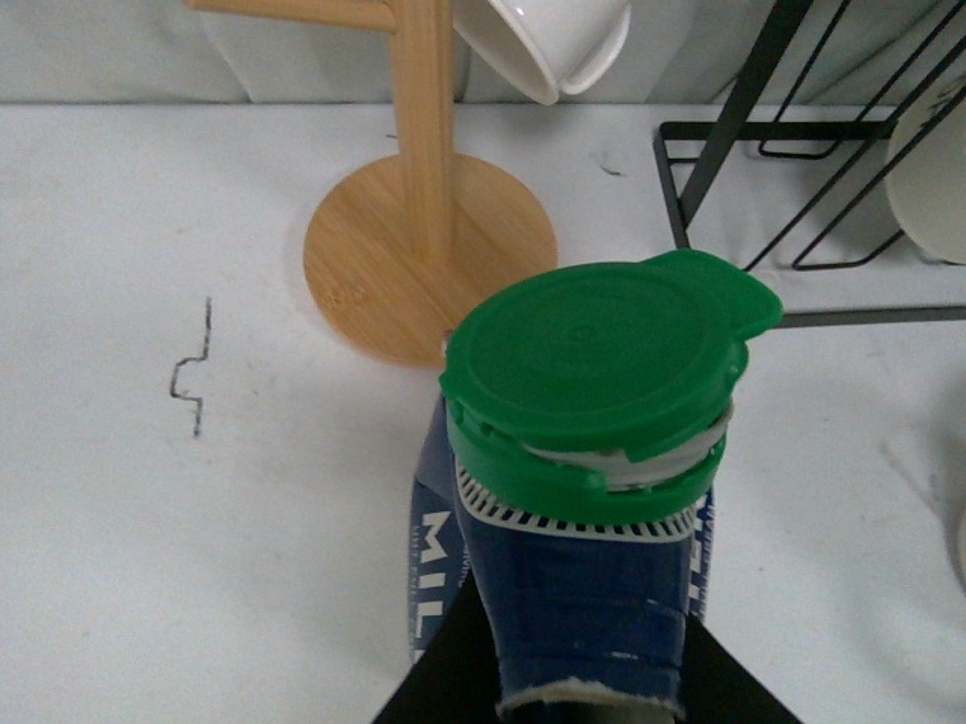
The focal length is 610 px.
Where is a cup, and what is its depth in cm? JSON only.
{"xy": [551, 49], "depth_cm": 19.0}
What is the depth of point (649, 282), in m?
0.072
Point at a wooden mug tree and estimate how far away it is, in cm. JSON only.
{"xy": [430, 227], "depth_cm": 26.4}
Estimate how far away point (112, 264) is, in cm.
30.2
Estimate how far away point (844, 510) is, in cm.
27.2
